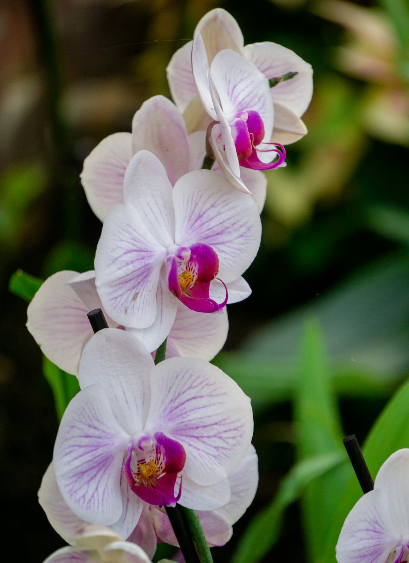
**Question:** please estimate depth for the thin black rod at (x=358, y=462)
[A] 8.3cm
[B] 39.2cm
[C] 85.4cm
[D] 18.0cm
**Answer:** [B]

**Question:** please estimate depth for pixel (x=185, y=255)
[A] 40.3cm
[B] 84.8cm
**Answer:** [A]

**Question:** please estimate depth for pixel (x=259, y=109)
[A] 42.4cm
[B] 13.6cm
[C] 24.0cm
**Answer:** [A]

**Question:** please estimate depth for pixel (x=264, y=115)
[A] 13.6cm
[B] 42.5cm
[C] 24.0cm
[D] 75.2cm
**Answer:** [B]

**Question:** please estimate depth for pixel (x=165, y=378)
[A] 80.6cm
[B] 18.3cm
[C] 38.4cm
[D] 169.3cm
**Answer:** [C]

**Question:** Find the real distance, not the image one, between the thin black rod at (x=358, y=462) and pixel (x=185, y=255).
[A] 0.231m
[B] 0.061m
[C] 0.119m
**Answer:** [C]

